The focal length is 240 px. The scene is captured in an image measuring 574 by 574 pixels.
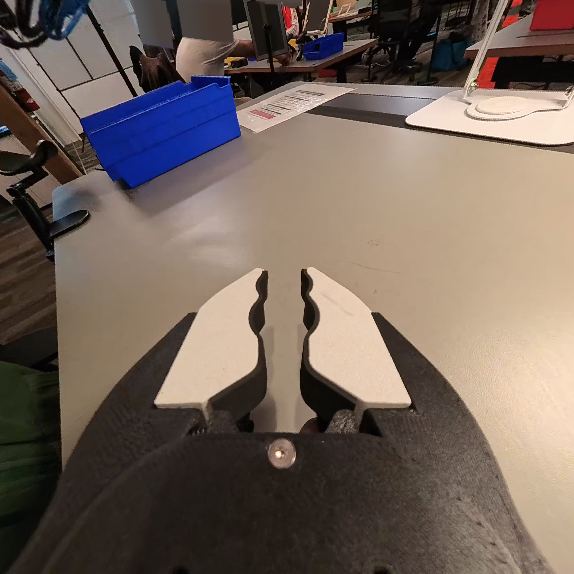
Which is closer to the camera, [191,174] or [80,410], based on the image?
[80,410]

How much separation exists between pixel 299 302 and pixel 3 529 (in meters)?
0.260

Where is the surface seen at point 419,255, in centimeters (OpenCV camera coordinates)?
(12.6, -3.0, 22.9)

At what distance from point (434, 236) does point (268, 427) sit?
22.9 centimetres

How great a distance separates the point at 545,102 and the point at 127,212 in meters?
0.670

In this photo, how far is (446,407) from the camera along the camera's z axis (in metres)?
0.062

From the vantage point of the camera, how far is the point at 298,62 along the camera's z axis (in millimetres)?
2069

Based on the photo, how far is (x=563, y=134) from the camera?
0.974 ft

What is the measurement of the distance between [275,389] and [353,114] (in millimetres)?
551

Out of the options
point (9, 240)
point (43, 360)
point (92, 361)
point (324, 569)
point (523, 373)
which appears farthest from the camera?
point (9, 240)

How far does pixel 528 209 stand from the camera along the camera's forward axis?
0.237m

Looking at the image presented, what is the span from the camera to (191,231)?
33.6cm

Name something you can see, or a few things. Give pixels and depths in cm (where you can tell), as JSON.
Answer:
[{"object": "blue bin", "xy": [161, 130], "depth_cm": 44.8}, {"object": "laminated sheet", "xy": [292, 105], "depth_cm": 60.9}, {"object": "grey table", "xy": [404, 233], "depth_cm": 25.1}, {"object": "chair armrest", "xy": [31, 174]}]

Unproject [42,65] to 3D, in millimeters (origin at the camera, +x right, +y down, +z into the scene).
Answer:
(-4259, -3859, 4192)

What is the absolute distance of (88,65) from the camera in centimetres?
454.7

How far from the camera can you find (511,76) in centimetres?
118.1

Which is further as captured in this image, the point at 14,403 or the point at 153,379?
the point at 14,403

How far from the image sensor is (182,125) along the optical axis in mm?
465
